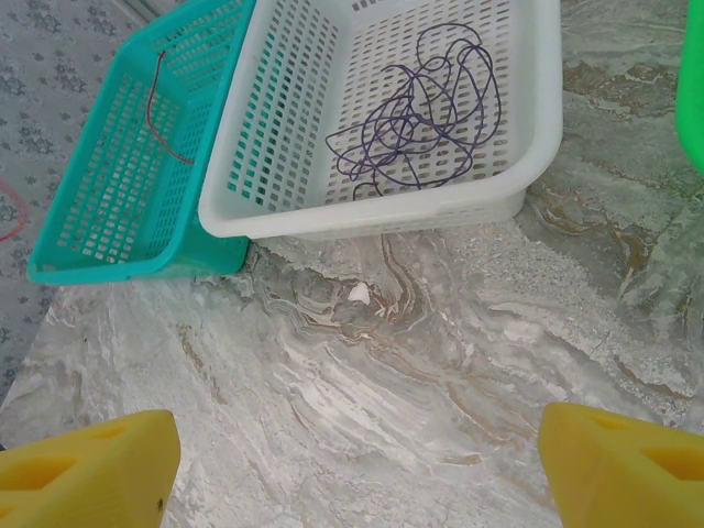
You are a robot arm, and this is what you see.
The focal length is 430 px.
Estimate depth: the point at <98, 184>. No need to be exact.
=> 21 in.
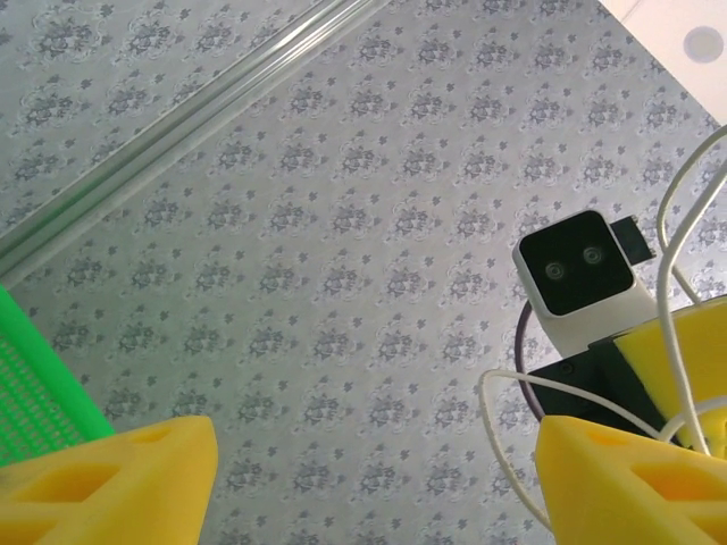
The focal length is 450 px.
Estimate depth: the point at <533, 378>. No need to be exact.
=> 7 in.
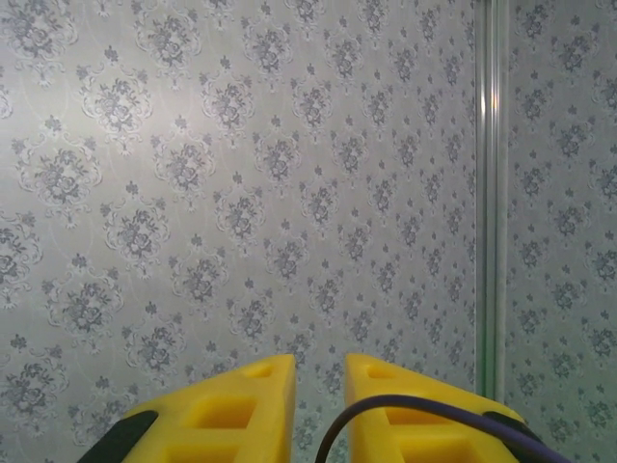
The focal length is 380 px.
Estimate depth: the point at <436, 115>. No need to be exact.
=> 25 in.
